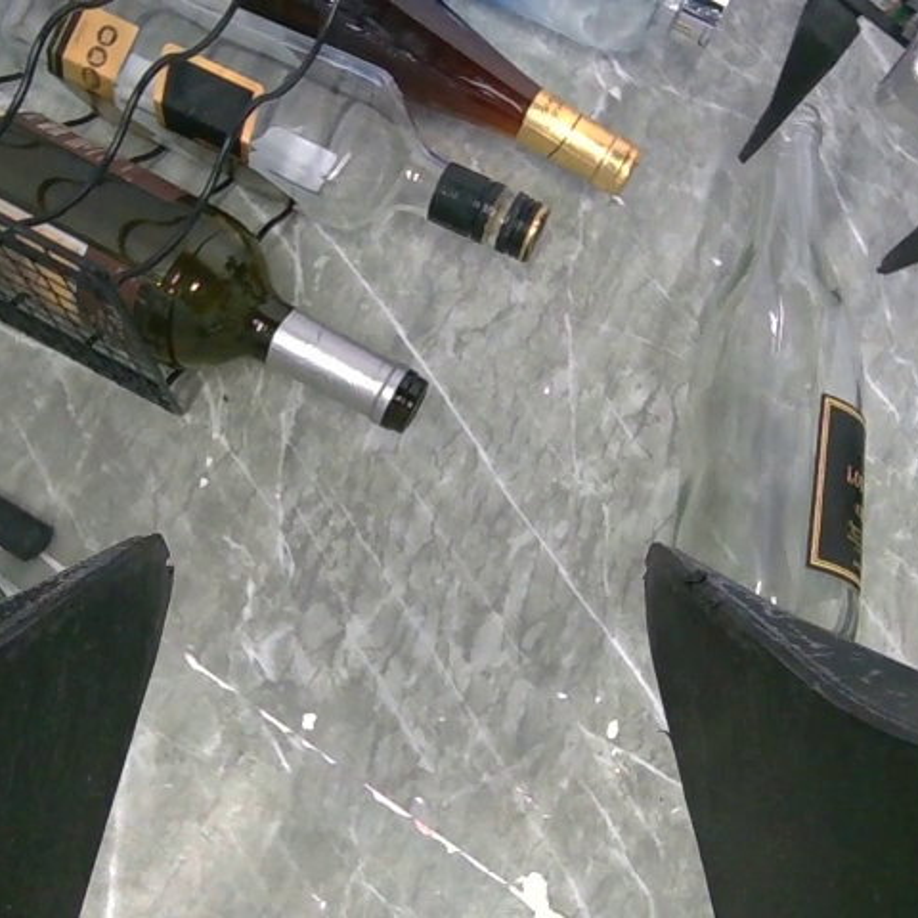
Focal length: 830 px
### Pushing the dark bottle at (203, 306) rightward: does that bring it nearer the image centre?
Yes

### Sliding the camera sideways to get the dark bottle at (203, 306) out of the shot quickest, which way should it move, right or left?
Right

